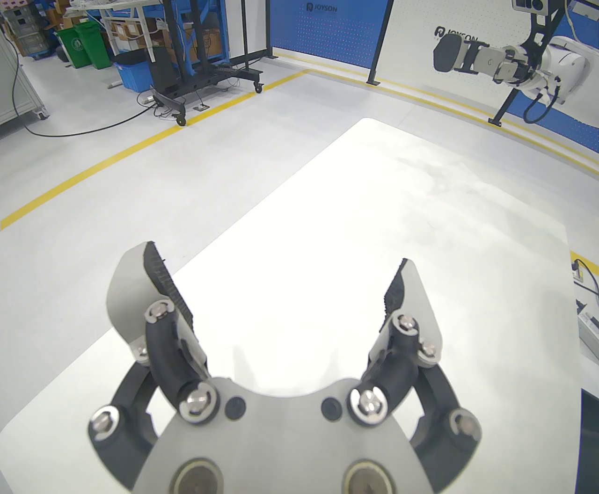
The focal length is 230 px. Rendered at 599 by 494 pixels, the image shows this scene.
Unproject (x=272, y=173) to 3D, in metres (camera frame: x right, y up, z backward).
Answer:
(-0.091, 0.516, -1.496)

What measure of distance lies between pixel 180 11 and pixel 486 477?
299.0cm

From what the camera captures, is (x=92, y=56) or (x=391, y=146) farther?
(x=92, y=56)

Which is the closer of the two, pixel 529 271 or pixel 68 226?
pixel 529 271

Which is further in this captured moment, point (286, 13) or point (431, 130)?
point (286, 13)

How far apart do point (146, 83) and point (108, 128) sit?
0.882 metres

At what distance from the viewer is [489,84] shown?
205.9 cm

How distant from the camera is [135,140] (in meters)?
1.674

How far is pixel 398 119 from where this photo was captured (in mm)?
2112

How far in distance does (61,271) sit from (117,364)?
3.693 ft

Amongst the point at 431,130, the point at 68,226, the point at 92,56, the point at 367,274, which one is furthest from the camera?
the point at 92,56

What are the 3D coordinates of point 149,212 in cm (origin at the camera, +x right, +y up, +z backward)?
(-76.8, 21.5, -123.9)

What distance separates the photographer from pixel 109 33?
2.204 metres

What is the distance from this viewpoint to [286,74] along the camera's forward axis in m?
2.695

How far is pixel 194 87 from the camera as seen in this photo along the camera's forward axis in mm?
1980

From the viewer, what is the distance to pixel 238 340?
11.08 inches

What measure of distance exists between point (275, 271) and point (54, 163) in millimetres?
2102

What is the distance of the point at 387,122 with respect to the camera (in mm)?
2041

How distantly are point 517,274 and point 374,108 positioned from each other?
240.6cm

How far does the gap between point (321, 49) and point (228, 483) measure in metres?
3.774

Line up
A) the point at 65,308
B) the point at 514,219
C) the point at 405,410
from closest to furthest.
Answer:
the point at 405,410, the point at 514,219, the point at 65,308

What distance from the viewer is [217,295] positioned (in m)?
0.315

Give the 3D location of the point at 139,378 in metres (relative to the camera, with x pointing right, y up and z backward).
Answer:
(-0.053, -0.046, -0.078)
